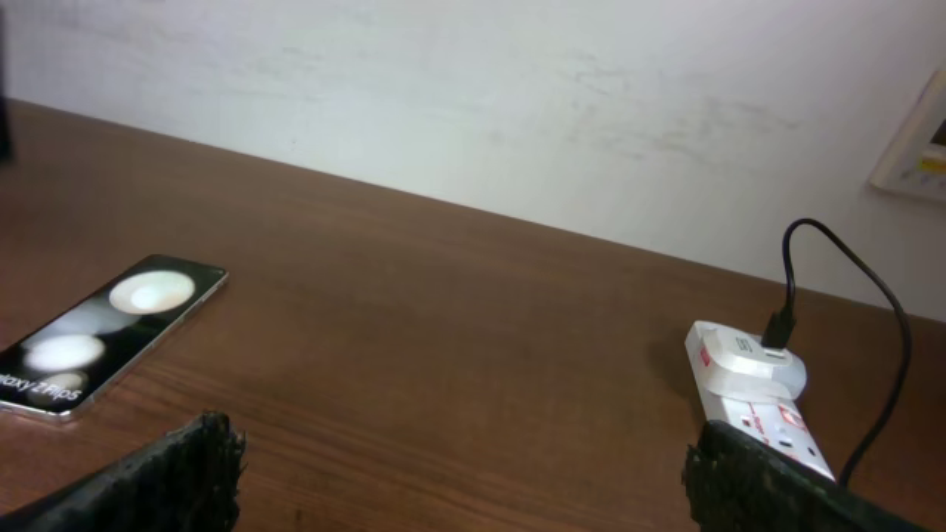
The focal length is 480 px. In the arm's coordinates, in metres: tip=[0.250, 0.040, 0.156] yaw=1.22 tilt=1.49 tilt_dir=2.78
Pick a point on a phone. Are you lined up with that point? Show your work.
Phone: pixel (61, 367)
Going straight down, the gripper lands: below the picture
Offset right in the picture ≈ -0.229 m
Offset up in the picture ≈ 0.154 m
Picture right, in the arm's axes = (cos(yaw), sin(yaw)) = (cos(1.22), sin(1.22)) = (0.344, 0.939)
Picture up, in the arm's axes = (-sin(yaw), cos(yaw)) = (-0.939, 0.344)
Move = offset right * picture right + offset up * picture up = -0.229 * (0.344, 0.939) + 0.154 * (-0.939, 0.344) = (-0.223, -0.162) m
Target = tip + move = (0.250, 0.040) + (-0.223, -0.162) = (0.027, -0.122) m
Distance to move = sqrt((-0.223)^2 + (-0.162)^2) = 0.276 m
Lined up (within 0.02 m)? 0.276 >= 0.02, so no
